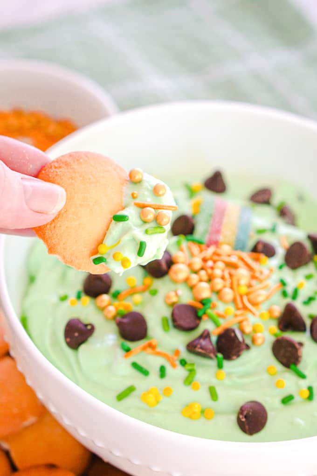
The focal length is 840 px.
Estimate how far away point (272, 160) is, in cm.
36.9
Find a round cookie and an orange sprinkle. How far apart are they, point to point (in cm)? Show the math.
Round cookie: at (82, 207), depth ≈ 26.3 cm
Orange sprinkle: at (155, 206), depth ≈ 26.2 cm
Offset in the image plane ≈ 2.3 cm
Depth offset = 26.3 - 26.2 = 0.1 cm
Total distance = sqrt(offset in the image plane^2 + depth offset^2) = sqrt(2.3^2 + 0.1^2) = 2.3 cm
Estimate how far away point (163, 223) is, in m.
0.259
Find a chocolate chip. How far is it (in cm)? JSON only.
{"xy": [231, 343], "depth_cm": 28.6}
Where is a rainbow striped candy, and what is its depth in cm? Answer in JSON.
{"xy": [223, 223], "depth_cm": 32.4}
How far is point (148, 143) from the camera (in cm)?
36.5
